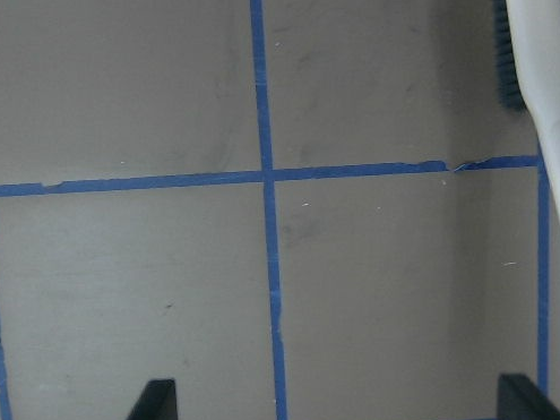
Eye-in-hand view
Which side would I find the brush at (533, 62) on relative to my fingers, left or right?

Right.

Q: Based on the wrist camera image, which vertical direction must the end effector shift to point directly at the brush at (533, 62)?

Up.

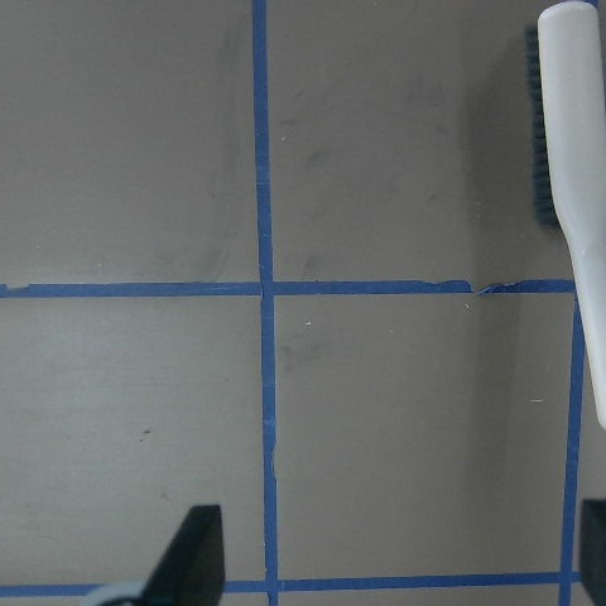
Which side would I find the brush at (570, 131) on relative to my fingers, left or right?

Right.

Q: Based on the wrist camera image, which vertical direction must the end effector shift to point directly at the brush at (570, 131)?

Up.

